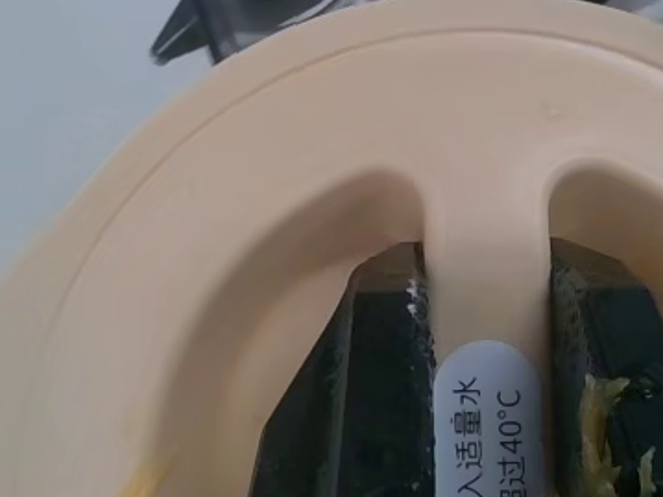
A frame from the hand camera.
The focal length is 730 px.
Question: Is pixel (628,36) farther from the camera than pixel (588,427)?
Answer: yes

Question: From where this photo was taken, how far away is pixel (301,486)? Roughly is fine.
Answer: approx. 64 millimeters

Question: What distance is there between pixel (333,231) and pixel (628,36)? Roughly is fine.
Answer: approx. 51 millimeters

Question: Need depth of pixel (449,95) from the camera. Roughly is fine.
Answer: approx. 99 millimeters

